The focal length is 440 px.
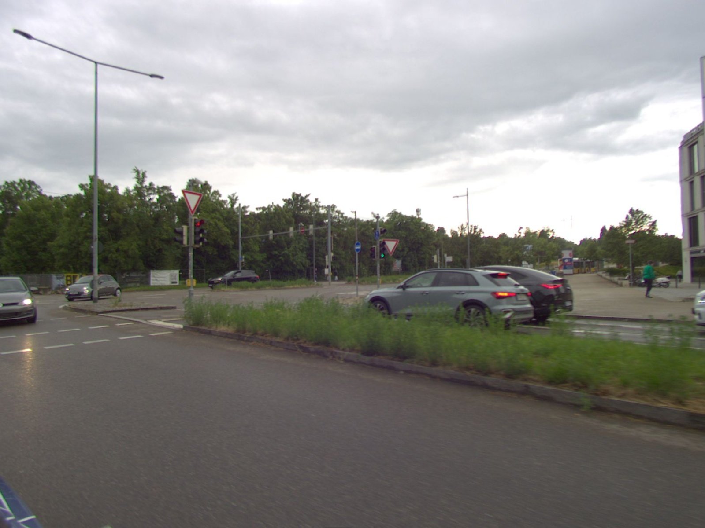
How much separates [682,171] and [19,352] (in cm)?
6387

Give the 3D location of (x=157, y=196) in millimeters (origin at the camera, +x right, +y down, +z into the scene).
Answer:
(-22226, -7473, 49399)

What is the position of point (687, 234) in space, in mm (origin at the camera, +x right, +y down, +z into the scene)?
(38573, -3283, 51860)

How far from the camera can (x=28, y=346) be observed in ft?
28.7

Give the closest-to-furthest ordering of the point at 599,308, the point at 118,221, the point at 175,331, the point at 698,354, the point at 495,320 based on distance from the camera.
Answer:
the point at 698,354 → the point at 495,320 → the point at 175,331 → the point at 599,308 → the point at 118,221

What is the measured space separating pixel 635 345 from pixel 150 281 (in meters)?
51.1

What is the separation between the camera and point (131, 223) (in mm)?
46334

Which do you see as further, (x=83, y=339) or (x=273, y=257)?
(x=273, y=257)

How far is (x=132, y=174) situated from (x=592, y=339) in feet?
180

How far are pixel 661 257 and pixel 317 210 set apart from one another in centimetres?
4823

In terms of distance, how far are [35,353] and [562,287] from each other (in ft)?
39.4

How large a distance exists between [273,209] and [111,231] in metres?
23.1

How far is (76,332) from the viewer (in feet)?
35.9

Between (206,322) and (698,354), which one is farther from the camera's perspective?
(206,322)

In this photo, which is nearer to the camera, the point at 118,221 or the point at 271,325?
the point at 271,325

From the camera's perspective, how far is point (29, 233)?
5833cm

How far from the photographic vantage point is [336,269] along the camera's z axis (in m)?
73.8

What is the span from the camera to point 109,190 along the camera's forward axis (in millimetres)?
49271

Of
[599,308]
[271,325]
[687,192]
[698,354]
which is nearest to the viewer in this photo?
[698,354]

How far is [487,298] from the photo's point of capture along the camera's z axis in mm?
9346

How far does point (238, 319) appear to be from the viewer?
33.2 feet

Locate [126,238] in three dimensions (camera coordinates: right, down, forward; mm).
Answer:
(-25055, -2789, 47926)

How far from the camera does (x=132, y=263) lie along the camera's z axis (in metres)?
46.9
